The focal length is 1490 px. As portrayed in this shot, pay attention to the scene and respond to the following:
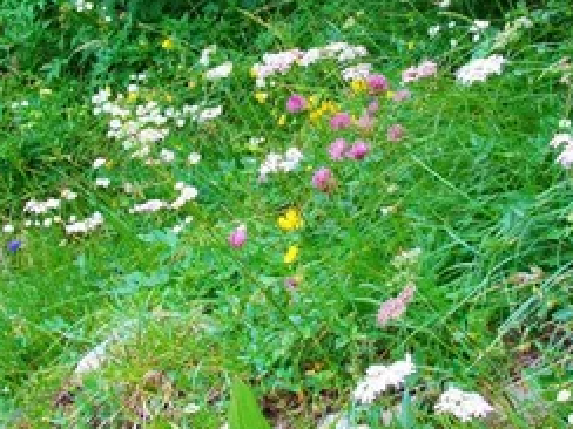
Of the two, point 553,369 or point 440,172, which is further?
point 440,172

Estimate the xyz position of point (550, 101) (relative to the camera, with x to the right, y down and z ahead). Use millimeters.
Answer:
(637, -271, 3564)

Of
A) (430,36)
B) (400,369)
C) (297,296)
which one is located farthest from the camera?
(430,36)

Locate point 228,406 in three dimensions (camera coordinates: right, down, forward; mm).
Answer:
(-111, 372, 2919)

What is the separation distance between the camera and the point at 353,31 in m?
4.48

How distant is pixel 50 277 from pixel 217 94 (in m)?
0.91

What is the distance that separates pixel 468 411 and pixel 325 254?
2.71 feet

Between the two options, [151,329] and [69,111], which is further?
[69,111]

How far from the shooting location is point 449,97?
373cm

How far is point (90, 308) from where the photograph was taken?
3.84m

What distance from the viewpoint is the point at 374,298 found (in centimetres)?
323

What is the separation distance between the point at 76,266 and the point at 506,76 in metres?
1.25

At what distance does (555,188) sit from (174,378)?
3.13 feet

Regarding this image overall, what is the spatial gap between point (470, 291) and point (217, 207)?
0.97m

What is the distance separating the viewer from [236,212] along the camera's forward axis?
3.84 m

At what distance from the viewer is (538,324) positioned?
10.2ft

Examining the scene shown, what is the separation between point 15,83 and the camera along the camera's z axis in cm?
500

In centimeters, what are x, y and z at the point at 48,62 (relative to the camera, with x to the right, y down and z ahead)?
(-81, -52, 507)

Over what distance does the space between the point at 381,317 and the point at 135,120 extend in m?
1.62

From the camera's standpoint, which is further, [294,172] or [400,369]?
[294,172]

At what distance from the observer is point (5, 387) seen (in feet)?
12.0

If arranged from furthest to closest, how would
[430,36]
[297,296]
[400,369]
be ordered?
[430,36] → [297,296] → [400,369]

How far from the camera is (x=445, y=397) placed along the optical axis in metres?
2.74
